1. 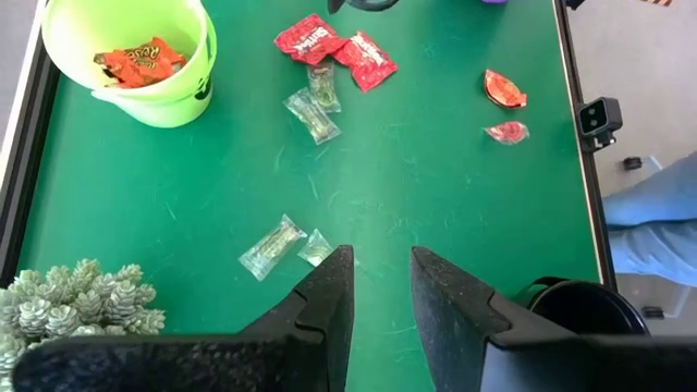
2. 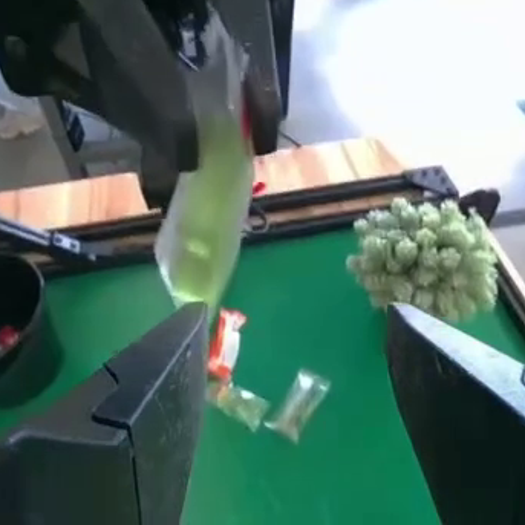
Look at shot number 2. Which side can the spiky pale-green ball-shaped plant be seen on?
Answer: right
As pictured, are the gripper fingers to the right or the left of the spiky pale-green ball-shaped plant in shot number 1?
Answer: right
